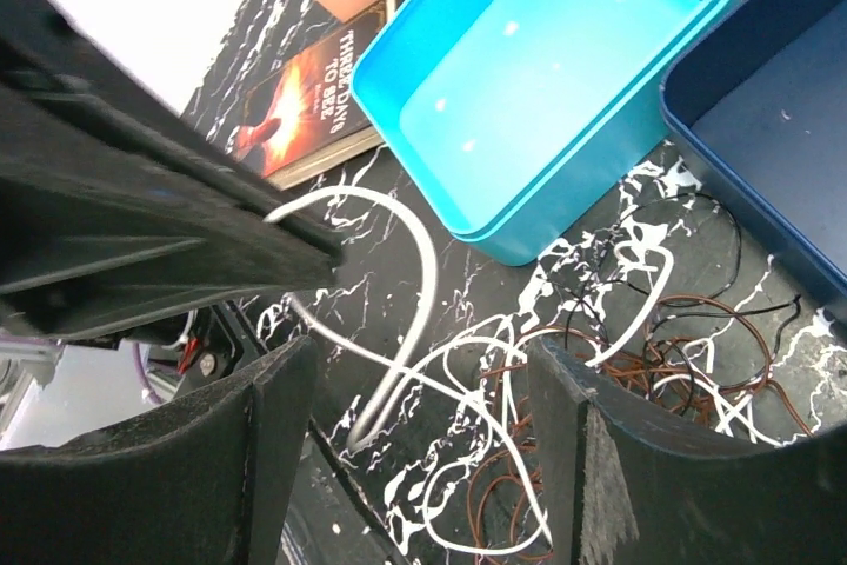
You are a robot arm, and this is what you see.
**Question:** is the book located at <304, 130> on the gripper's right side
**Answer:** No.

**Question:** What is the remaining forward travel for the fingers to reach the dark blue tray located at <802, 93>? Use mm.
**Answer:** 143mm.

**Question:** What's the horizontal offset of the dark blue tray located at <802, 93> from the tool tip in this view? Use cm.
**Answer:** 18.2cm right.

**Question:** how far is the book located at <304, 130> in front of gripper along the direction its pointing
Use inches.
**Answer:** 12.8in.

